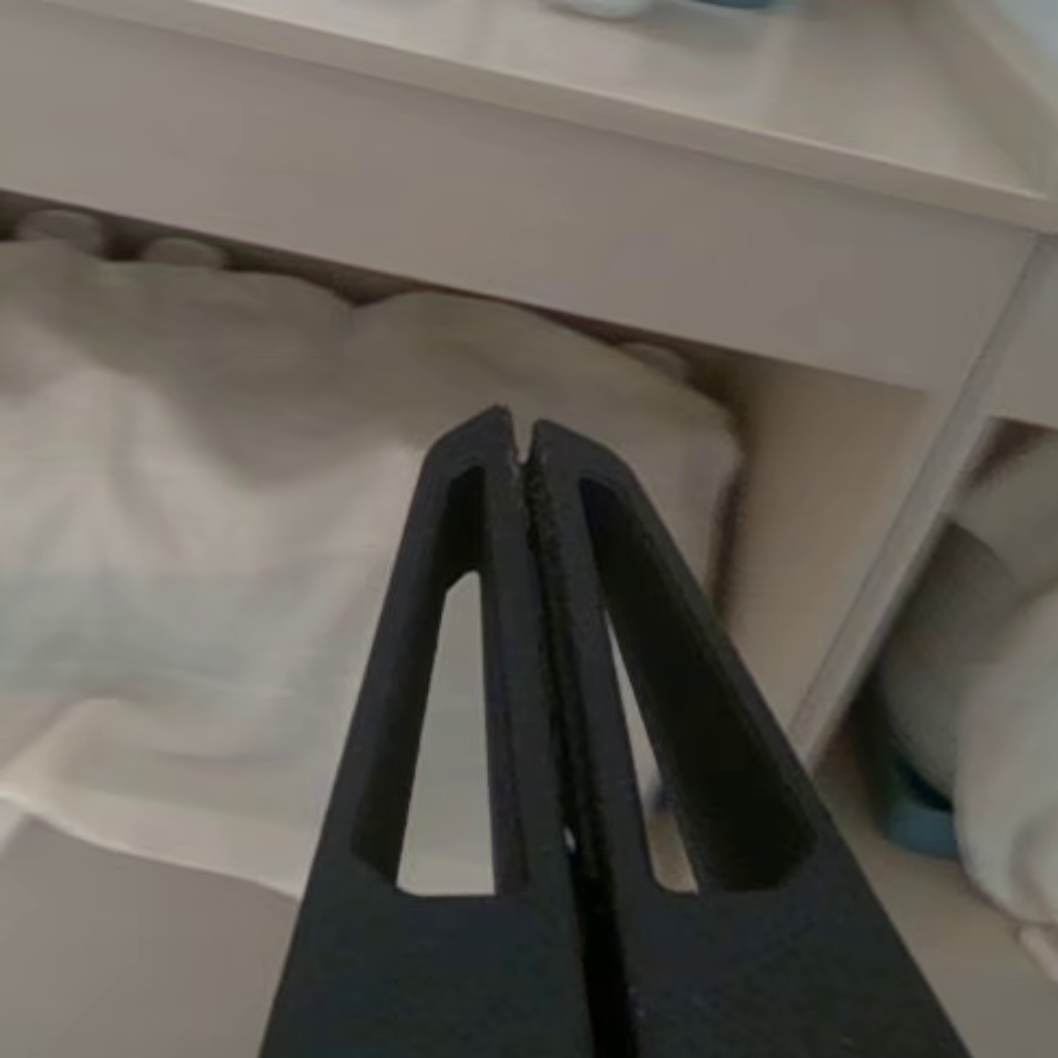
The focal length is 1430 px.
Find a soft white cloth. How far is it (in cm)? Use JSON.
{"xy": [22, 466], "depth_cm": 85.6}
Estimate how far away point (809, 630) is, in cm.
78.3
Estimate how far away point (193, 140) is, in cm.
62.1
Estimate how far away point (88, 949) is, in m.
0.956
